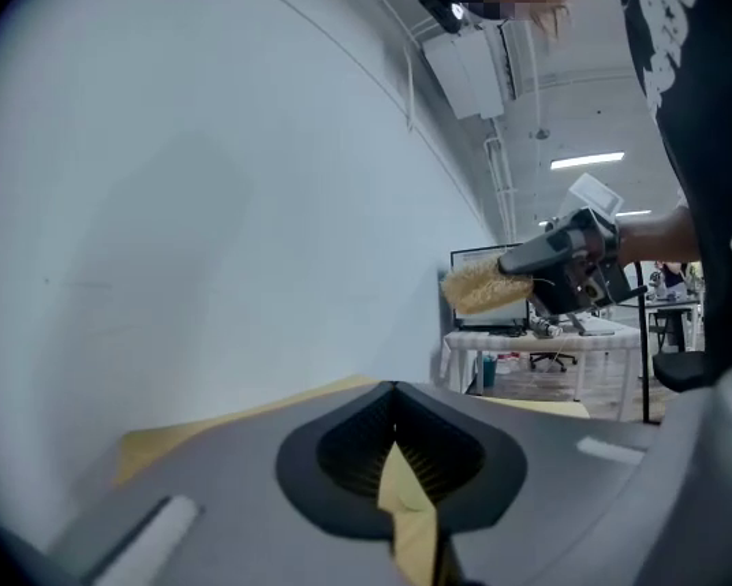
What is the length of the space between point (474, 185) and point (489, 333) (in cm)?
300.9

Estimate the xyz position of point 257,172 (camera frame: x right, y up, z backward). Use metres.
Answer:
(-0.272, 0.288, -0.434)

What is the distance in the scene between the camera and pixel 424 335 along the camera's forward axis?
1.056 m

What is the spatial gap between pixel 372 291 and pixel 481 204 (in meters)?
3.699

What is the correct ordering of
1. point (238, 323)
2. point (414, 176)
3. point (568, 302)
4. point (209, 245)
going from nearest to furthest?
point (568, 302)
point (209, 245)
point (238, 323)
point (414, 176)

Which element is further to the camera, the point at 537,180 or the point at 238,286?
the point at 537,180

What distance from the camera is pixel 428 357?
3.571 feet

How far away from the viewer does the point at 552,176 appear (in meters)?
2.786

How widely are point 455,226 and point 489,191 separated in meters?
2.765

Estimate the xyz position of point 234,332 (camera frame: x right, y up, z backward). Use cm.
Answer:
(-28.0, -8.5, -40.5)

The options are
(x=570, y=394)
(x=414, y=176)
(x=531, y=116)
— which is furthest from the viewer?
(x=531, y=116)

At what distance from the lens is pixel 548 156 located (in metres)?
2.358

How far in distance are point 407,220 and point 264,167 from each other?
0.717 meters

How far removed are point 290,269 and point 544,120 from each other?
3919mm

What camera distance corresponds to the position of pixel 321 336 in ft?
1.897

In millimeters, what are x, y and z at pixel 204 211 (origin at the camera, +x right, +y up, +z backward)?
(-335, 161, -352)

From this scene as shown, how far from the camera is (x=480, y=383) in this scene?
169.4 centimetres

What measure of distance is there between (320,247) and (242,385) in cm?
40.3

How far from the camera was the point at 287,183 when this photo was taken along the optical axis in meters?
0.499

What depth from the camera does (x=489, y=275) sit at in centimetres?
19.1

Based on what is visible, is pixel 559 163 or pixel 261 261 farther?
pixel 559 163

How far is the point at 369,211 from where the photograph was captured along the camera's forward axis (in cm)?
75.7

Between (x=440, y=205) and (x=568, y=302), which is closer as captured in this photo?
(x=568, y=302)
